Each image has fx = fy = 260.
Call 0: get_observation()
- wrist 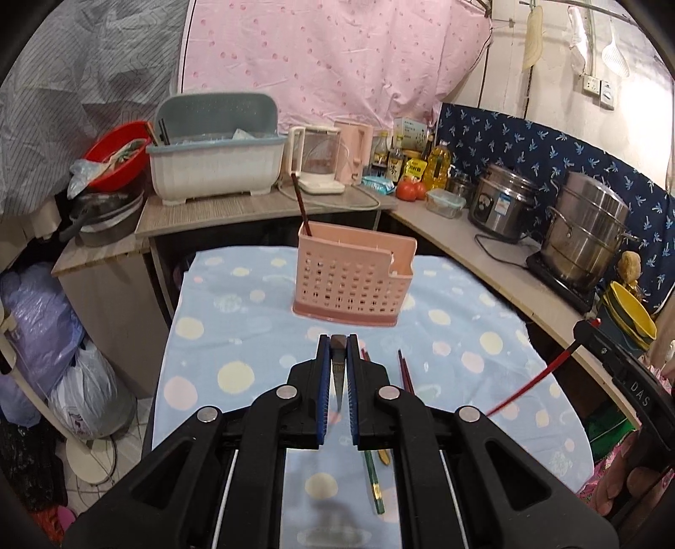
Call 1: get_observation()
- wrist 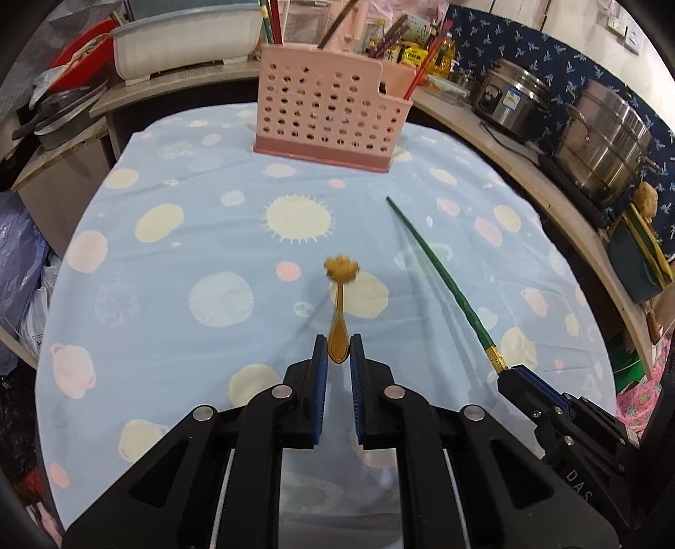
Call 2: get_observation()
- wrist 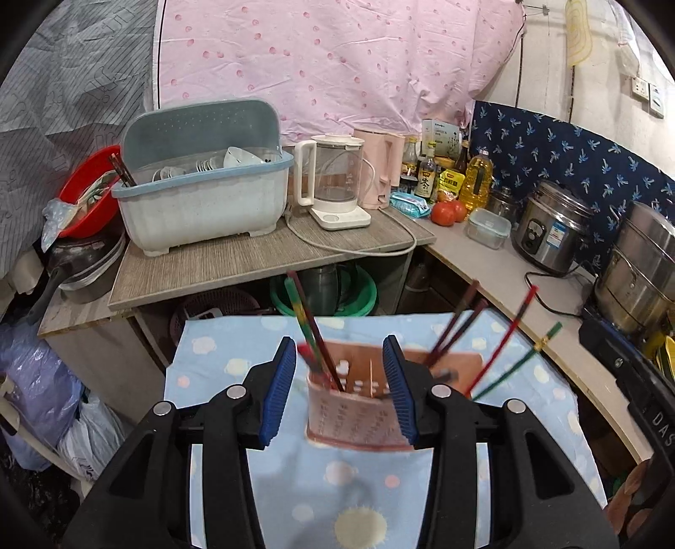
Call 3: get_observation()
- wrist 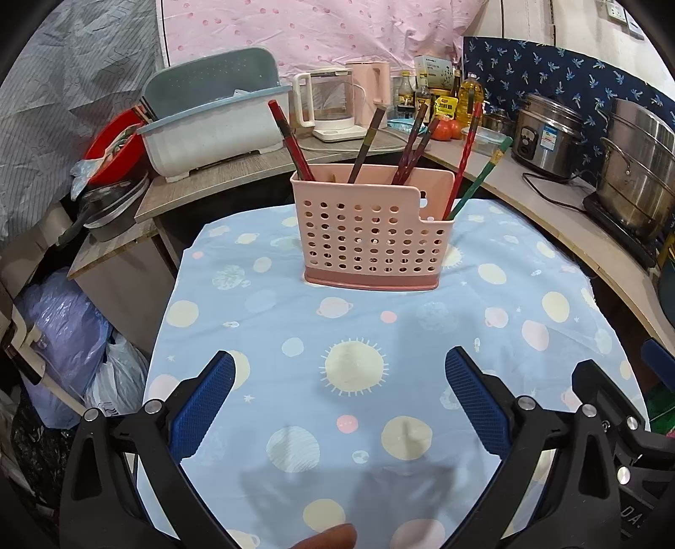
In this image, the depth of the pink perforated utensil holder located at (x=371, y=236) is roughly 29.0 centimeters.
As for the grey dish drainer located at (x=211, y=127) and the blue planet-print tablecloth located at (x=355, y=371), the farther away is the grey dish drainer.
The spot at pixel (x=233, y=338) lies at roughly 28.8 centimeters from the camera.
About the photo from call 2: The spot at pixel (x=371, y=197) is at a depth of 75.2 centimeters.
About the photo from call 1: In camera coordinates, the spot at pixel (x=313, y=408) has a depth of 7.4 centimeters.
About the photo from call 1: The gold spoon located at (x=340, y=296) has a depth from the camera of 19.1 centimeters.
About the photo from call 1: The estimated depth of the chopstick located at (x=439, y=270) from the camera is 22.9 centimeters.
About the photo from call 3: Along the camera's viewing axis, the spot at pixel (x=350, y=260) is 31.8 centimeters out.
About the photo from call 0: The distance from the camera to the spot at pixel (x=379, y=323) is 44.5 centimeters.
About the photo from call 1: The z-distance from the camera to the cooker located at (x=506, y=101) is 56.5 centimeters.
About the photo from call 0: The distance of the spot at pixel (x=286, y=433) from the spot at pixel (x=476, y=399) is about 38.2 centimeters.
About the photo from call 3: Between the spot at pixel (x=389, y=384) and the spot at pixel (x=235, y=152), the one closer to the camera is the spot at pixel (x=389, y=384).
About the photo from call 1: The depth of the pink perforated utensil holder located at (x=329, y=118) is 27.0 centimeters.
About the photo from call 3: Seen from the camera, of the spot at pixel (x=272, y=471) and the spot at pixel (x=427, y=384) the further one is the spot at pixel (x=427, y=384).
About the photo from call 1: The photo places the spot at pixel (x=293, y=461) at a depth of 12.0 centimeters.
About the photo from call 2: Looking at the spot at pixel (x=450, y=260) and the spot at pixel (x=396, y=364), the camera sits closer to the spot at pixel (x=396, y=364).
